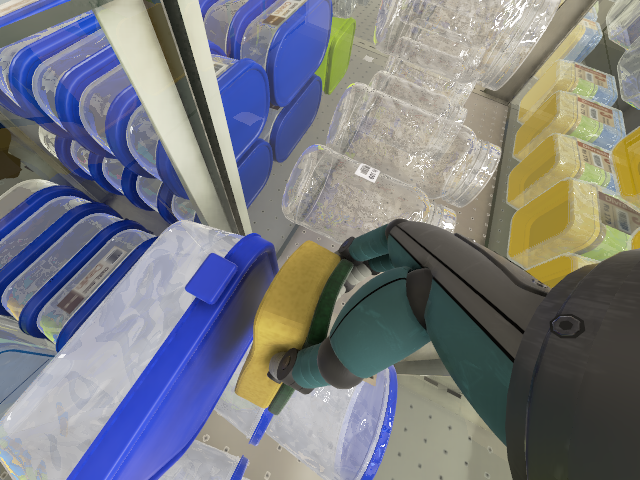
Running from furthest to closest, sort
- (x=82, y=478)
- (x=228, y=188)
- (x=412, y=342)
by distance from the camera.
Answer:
(x=228, y=188) → (x=82, y=478) → (x=412, y=342)

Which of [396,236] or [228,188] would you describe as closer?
[396,236]

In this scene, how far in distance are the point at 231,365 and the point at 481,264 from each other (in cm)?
21.4

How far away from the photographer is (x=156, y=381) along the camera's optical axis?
10.8cm

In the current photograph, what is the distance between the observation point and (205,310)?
0.121 meters

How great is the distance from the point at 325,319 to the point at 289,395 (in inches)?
2.36

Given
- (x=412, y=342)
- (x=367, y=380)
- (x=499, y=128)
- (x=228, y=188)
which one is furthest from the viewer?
(x=499, y=128)

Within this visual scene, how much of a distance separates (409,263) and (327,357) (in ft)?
0.141

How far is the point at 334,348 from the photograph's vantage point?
8.5cm

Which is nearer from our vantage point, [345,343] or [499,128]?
[345,343]

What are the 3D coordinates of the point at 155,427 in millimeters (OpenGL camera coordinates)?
(-76, -87, -117)

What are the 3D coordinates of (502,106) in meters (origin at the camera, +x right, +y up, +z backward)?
(0.582, 0.426, -0.807)

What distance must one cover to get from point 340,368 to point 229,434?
374 mm

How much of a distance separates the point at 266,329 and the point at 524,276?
0.296ft

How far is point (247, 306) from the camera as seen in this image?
0.173m

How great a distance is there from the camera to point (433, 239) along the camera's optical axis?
0.086 m

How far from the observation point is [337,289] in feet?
0.409

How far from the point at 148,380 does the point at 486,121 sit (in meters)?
0.962

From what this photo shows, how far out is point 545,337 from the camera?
0.130 ft

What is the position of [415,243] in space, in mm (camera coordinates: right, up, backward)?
(34, -1, -89)

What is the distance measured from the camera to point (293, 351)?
0.367 ft

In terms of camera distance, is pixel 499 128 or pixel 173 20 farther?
pixel 499 128

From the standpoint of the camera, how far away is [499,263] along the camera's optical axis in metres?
0.065
